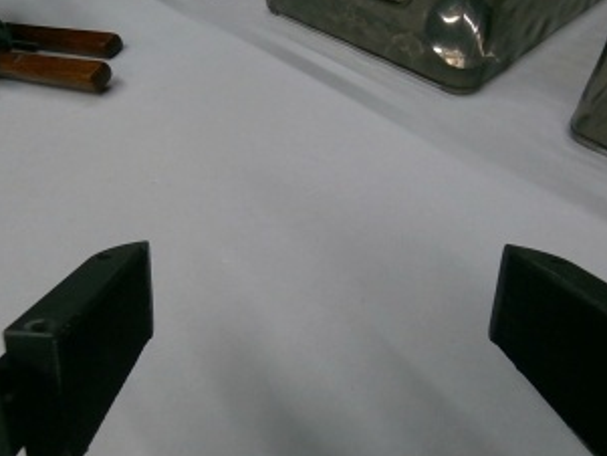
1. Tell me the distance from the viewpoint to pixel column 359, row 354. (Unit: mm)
128 millimeters
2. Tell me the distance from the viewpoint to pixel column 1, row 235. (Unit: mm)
174 millimeters
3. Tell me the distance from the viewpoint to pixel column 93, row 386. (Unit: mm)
67 millimeters
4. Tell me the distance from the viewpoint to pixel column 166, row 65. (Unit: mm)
244 millimeters
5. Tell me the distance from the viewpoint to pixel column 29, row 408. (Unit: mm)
60 millimeters
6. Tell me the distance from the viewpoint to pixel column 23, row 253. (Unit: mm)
167 millimeters
